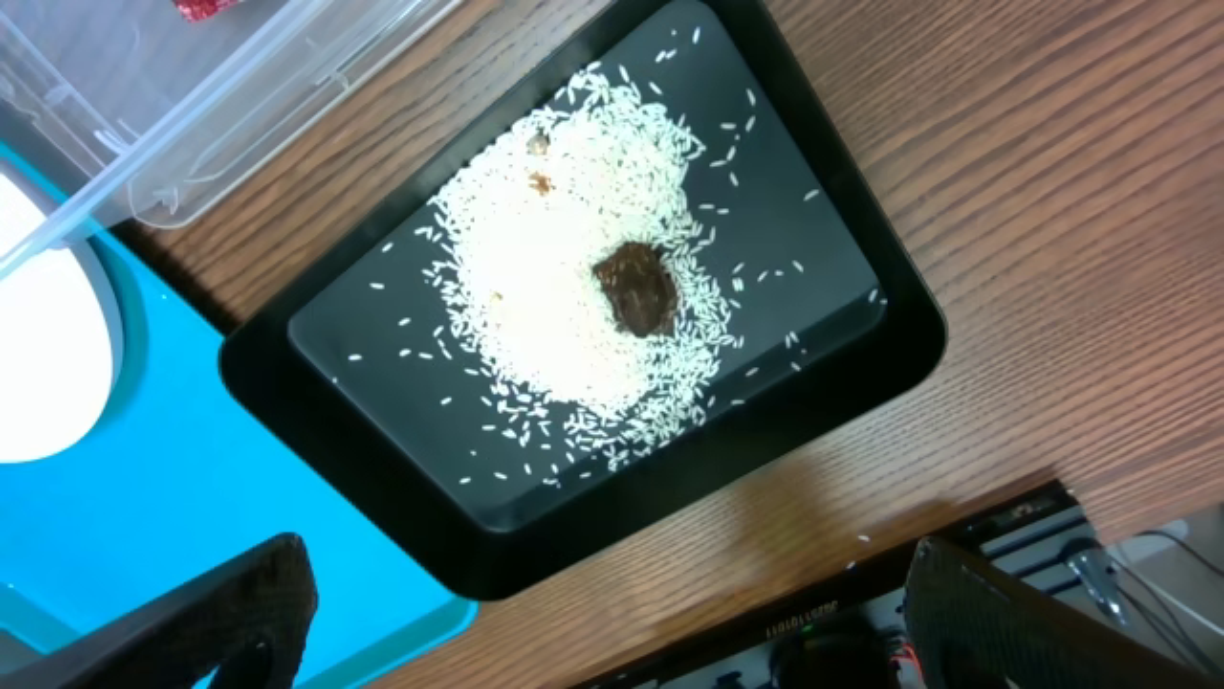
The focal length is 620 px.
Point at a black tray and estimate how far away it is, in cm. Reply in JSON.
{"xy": [490, 533], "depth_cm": 35.6}
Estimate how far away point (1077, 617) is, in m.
0.068
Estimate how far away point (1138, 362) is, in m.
0.287
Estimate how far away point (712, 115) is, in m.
0.251
